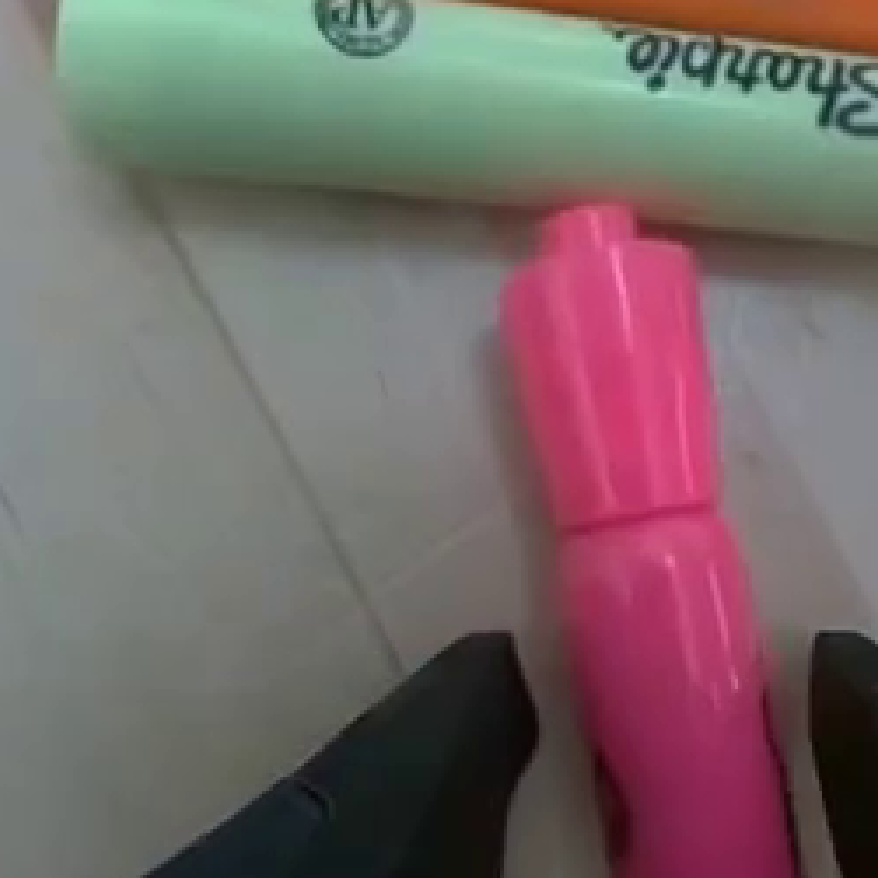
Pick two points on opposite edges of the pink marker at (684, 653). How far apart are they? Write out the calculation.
True size ~ 1.5 cm
Edge pixels: (570, 673), (756, 641)
Size in the image = sqrt((756 - 570)**2 + (673 - 641)**2) = 189 px
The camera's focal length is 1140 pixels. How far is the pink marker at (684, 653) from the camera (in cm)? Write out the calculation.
Depth = focal length * true size / size in the image = 1140 * 1.5 / 189 = 9.0 cm
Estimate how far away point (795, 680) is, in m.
0.105
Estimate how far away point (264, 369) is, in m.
0.101
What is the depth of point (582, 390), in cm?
9.2
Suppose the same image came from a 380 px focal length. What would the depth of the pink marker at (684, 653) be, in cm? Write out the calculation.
Depth = focal length * true size / size in the image = 380 * 1.5 / 189 = 3.0 cm
